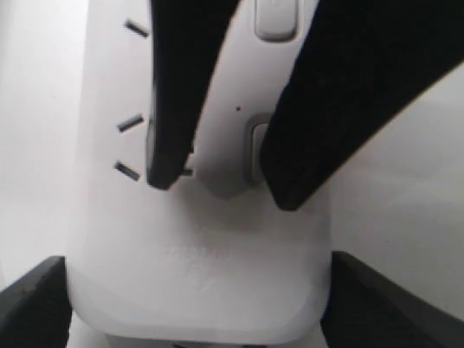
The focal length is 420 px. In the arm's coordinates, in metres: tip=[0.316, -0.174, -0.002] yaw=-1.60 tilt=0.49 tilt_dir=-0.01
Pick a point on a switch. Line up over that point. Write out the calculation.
Switch: pixel (275, 15)
Where the gripper would land: (198, 302)
Offset right in the image: about 0.021 m
Offset up in the image: about 0.080 m
Image right, in the arm's axes = (cos(yaw), sin(yaw)) = (cos(-1.60), sin(-1.60)) = (-0.029, -1.000)
Image up, in the arm's axes = (-sin(yaw), cos(yaw)) = (1.000, -0.029)
Move = offset right * image right + offset up * image up = 0.021 * (-0.029, -1.000) + 0.080 * (1.000, -0.029) = (0.079, -0.023) m
Target = tip + move = (0.316, -0.174) + (0.079, -0.023) = (0.395, -0.197) m
Length of the move = sqrt(0.079^2 + (-0.023)^2) = 0.082 m
Lined up before moving (within 0.02 m)? 0.082 >= 0.02, so no
